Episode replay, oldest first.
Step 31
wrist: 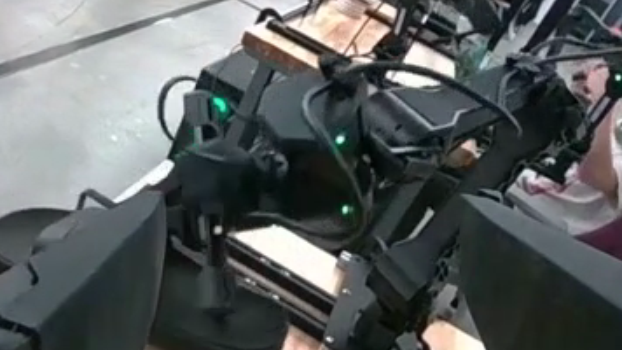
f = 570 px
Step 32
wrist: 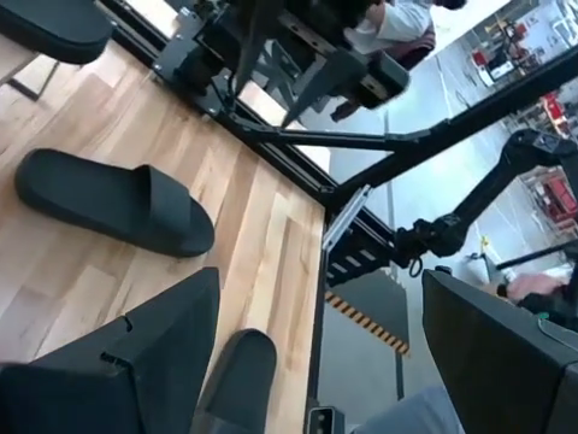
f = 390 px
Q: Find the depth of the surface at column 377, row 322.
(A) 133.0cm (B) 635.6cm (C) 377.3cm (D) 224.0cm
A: D
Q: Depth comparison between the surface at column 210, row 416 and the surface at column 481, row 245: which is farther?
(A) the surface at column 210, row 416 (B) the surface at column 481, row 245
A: B
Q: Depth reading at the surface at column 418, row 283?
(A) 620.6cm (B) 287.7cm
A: B
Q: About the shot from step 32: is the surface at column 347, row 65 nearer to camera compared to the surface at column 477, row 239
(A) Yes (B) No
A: A
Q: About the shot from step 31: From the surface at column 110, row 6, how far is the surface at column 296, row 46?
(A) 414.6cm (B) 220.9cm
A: B
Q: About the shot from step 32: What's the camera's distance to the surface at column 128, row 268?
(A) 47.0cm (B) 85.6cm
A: A
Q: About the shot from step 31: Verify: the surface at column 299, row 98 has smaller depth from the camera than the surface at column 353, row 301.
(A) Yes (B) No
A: A
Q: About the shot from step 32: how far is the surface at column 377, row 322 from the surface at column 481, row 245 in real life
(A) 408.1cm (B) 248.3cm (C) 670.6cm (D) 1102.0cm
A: B
